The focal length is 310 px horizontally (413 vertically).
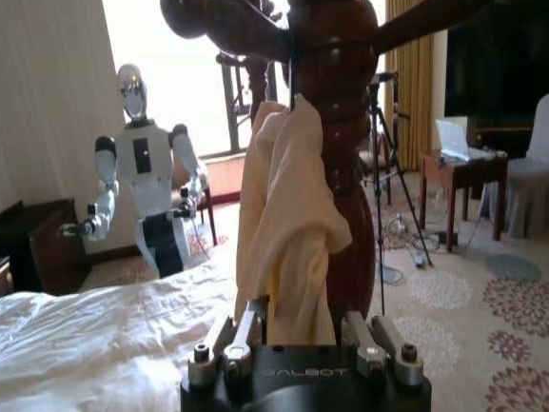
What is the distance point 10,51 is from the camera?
2901mm

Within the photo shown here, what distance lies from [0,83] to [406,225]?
13.645 feet

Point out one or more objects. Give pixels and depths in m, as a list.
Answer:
- dark wooden post [337,117]: 0.283 m

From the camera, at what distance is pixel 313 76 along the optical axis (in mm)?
278

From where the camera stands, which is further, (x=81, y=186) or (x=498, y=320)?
(x=81, y=186)

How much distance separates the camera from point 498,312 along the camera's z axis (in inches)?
82.94

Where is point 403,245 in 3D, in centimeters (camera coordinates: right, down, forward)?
(127.8, 29.4, 300.8)

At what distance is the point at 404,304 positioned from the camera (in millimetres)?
2313

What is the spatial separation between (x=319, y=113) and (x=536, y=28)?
3747 millimetres

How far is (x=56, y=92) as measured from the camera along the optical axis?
3.06 metres

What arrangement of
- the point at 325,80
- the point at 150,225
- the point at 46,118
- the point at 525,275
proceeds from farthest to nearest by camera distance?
the point at 46,118, the point at 525,275, the point at 150,225, the point at 325,80

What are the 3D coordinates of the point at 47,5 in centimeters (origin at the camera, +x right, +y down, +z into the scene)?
(-211.6, -140.4, 290.4)

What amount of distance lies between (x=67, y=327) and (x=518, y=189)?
3545 mm

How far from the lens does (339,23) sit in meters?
0.26

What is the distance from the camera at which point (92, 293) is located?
5.265ft

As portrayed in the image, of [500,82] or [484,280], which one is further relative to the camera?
[500,82]

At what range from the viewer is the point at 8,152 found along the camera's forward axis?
9.985 feet

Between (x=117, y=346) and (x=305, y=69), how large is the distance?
4.157 feet
